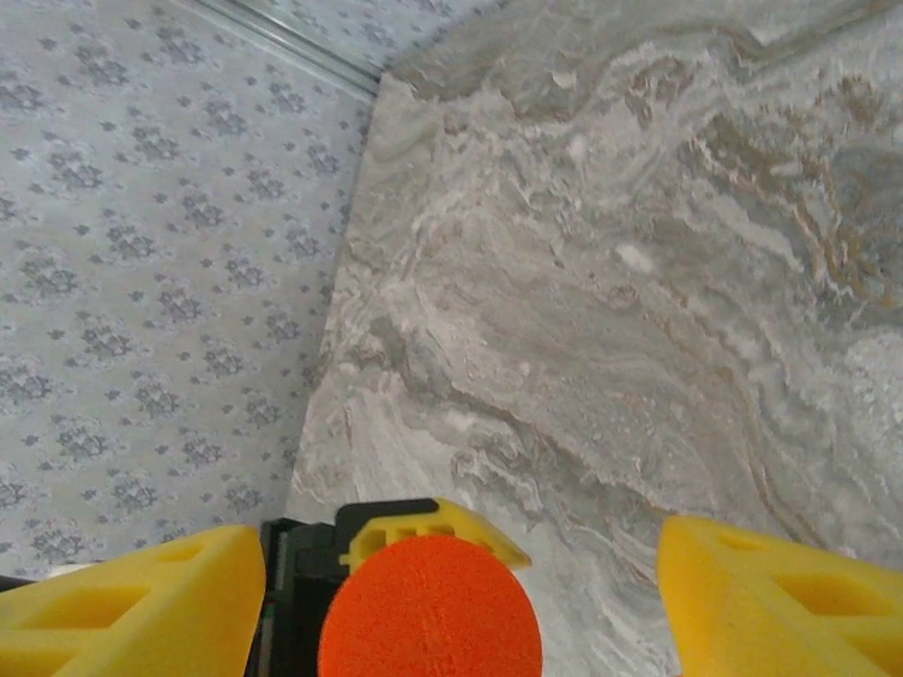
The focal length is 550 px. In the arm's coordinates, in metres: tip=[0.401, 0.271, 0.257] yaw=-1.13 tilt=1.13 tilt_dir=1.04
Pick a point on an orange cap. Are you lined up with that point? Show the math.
Orange cap: at (431, 607)
Spot straight below the gripper: (886, 554)
Error right in the image ≈ -0.033 m
Error up in the image ≈ -0.011 m
Image right, in the arm's axes = (cos(yaw), sin(yaw)) = (cos(-1.13), sin(-1.13)) = (0.427, -0.904)
Image up, in the arm's axes = (-sin(yaw), cos(yaw)) = (0.904, 0.427)
Move = error right × image right + error up × image up = -0.033 × (0.427, -0.904) + (-0.011) × (0.904, 0.427) = (-0.024, 0.025) m
Target = tip + move = (0.401, 0.271) + (-0.024, 0.025) = (0.377, 0.296) m
Distance to move = √((-0.024)² + 0.025²) = 0.035 m
Lined up (within 0.02 m)? 0.035 ≥ 0.02, so no
